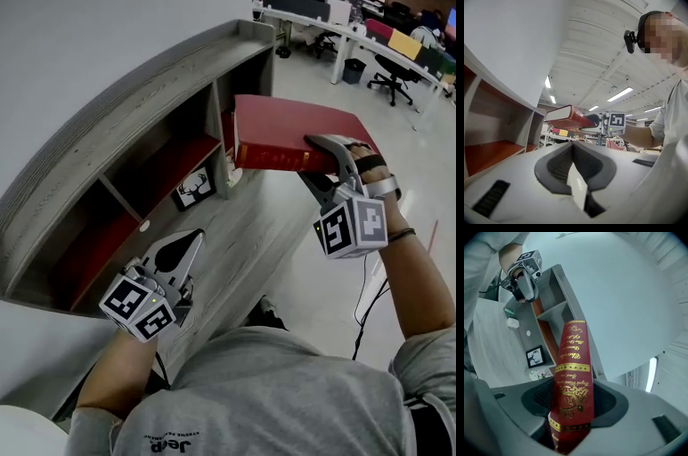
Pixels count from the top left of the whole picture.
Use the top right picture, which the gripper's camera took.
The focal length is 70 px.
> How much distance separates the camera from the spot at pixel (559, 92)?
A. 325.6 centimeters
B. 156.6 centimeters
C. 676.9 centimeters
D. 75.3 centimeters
A
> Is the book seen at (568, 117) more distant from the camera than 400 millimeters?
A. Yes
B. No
B
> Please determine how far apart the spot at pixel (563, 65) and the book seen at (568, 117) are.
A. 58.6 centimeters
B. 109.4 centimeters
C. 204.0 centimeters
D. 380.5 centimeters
C
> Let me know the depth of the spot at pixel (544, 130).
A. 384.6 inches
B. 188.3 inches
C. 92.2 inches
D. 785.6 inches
C
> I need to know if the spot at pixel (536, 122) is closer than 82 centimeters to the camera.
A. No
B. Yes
B
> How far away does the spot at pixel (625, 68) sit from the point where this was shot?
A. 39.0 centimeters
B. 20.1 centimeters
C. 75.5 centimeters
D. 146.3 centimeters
D
